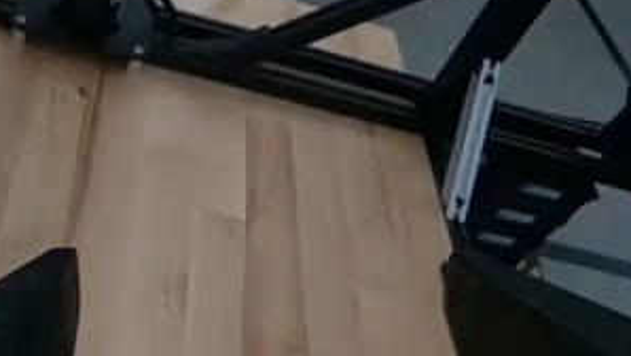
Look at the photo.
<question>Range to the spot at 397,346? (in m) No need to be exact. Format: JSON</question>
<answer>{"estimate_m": 0.54}</answer>
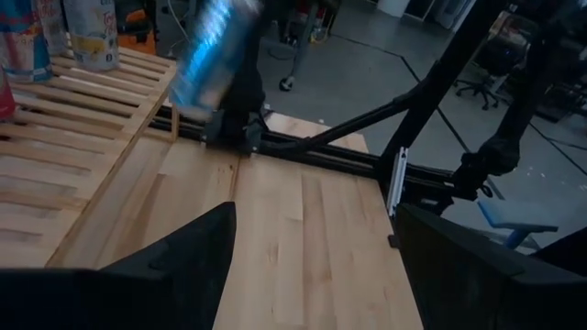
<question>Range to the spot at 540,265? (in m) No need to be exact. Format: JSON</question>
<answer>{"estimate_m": 0.06}</answer>
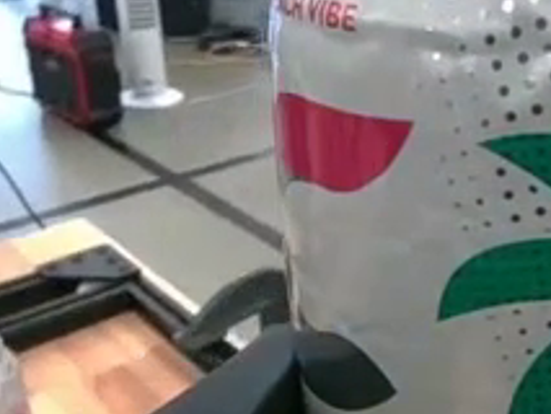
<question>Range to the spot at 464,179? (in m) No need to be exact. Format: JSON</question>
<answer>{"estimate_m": 0.07}</answer>
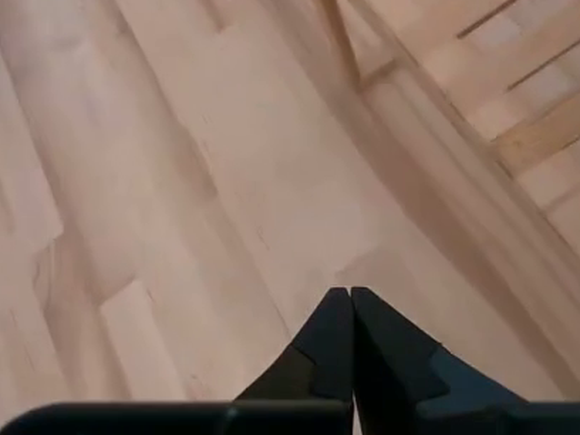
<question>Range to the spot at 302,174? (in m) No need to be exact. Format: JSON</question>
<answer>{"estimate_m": 0.35}</answer>
